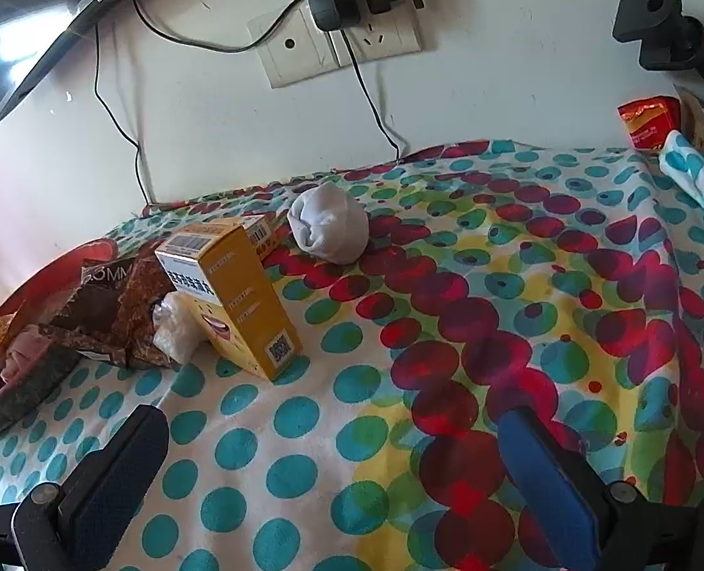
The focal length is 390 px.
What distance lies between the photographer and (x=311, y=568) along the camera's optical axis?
0.124 m

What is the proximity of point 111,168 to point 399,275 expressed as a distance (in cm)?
55.8

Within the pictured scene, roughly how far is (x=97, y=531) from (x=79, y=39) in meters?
0.580

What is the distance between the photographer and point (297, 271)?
0.298 metres

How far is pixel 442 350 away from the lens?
0.195 metres

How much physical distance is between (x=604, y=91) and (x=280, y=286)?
35.4cm

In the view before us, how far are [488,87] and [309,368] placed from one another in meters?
0.311

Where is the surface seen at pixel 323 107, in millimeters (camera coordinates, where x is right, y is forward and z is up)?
(-30, 400, 196)

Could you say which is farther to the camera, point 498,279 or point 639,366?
point 498,279

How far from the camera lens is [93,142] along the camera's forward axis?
52.5 centimetres

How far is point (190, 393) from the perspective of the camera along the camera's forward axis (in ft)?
0.727

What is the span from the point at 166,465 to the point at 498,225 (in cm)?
26.1

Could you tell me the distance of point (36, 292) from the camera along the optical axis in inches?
18.13

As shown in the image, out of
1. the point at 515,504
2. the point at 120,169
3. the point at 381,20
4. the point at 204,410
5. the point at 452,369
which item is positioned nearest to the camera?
the point at 515,504

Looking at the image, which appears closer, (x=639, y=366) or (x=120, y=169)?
(x=639, y=366)

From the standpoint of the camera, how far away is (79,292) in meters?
0.231

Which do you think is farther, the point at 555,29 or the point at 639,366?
the point at 555,29

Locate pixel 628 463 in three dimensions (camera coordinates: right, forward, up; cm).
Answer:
(10.0, 10.5, -6.3)

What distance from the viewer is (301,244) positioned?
0.892 ft

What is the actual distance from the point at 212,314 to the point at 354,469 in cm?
10.7

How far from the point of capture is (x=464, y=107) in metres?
0.355

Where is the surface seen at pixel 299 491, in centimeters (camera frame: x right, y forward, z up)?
(-2.2, 15.5, -9.0)

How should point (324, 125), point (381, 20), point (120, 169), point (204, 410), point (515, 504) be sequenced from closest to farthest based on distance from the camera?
1. point (515, 504)
2. point (204, 410)
3. point (381, 20)
4. point (324, 125)
5. point (120, 169)
